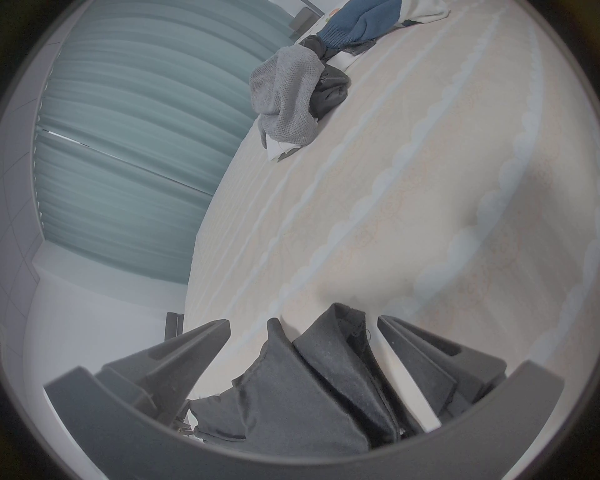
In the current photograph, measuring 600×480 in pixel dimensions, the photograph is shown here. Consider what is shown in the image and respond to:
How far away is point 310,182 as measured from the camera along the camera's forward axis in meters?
0.19

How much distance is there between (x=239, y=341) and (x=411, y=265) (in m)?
0.26

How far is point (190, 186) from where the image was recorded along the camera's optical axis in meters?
1.25

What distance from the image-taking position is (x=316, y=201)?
17.3 cm

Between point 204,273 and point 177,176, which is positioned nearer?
point 204,273

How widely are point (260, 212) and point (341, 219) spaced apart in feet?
0.61

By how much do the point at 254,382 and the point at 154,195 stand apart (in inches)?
69.09

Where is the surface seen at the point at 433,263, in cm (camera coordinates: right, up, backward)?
(7.9, -1.4, -7.8)

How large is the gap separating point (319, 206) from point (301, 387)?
0.17 m

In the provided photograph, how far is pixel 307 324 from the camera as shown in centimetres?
13.4

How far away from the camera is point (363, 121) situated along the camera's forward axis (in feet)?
0.49

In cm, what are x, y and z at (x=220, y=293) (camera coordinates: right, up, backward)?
(-19.2, -12.9, -35.8)

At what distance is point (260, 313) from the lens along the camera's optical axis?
19.6cm

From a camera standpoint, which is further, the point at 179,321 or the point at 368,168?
the point at 179,321

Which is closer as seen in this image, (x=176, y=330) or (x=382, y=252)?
(x=382, y=252)

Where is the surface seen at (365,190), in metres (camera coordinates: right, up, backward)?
(0.056, 0.042, -0.130)

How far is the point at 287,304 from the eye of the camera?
162 millimetres

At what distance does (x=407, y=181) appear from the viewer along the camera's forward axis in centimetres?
10.3

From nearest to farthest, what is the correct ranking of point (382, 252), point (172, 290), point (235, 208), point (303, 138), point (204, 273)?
point (382, 252) < point (303, 138) < point (235, 208) < point (204, 273) < point (172, 290)

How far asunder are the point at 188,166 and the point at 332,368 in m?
1.59

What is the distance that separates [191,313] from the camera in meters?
0.64

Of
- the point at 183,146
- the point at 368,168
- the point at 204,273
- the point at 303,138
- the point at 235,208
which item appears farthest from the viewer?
the point at 183,146
